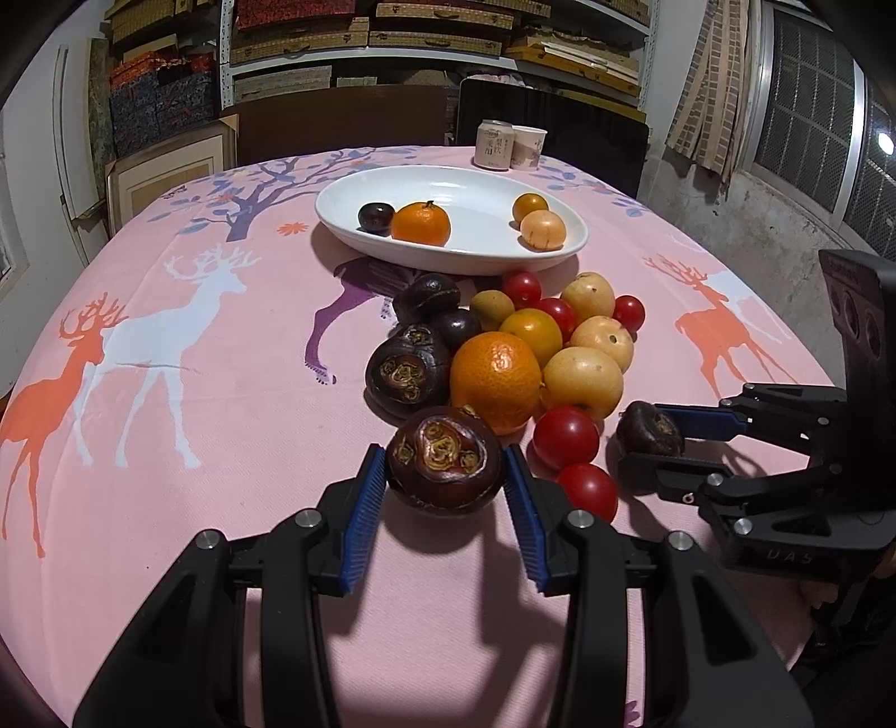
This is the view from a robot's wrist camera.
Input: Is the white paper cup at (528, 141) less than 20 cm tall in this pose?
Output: Yep
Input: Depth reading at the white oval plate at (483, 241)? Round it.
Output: Looks like 30 cm.
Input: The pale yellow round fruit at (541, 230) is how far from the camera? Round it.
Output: It's 28 cm away.
